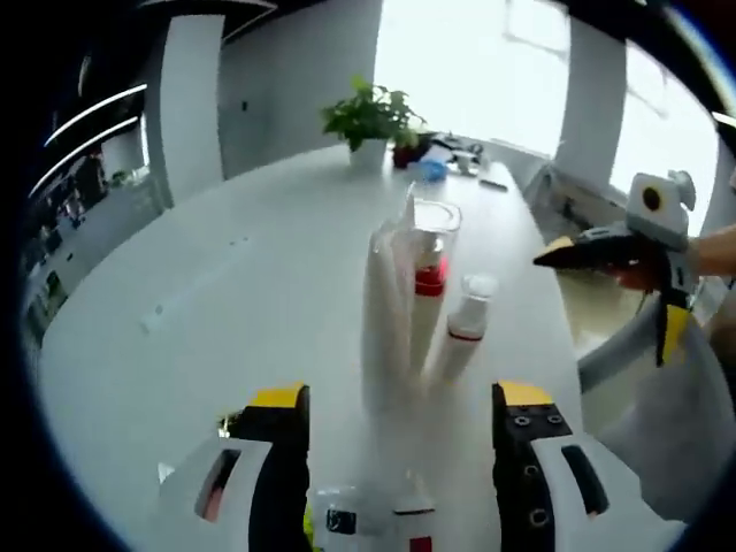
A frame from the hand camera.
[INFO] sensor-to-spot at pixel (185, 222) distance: 48.6 cm.
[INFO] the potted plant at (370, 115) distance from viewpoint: 68.8 cm.
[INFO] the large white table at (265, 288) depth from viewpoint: 31.6 cm.
